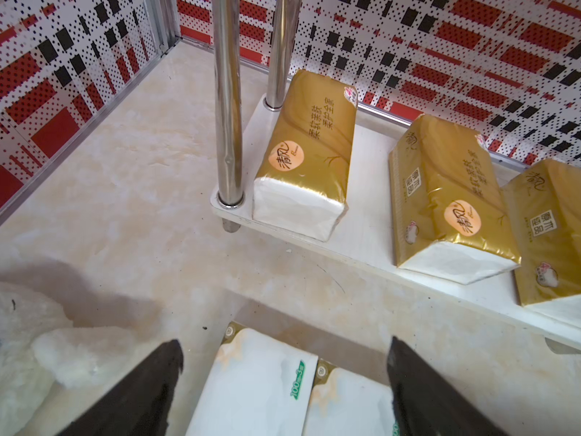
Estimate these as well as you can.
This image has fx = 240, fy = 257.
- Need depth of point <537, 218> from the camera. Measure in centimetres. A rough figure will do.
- Around 29 centimetres.
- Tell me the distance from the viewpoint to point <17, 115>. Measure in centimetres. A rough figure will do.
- Looks like 30 centimetres.
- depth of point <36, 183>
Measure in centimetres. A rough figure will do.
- Point <36, 183> sits about 34 centimetres away.
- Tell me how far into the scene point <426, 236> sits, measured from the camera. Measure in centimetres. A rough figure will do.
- 23 centimetres from the camera.
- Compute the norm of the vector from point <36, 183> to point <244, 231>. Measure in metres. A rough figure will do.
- Around 0.32 metres.
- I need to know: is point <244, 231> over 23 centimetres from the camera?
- yes
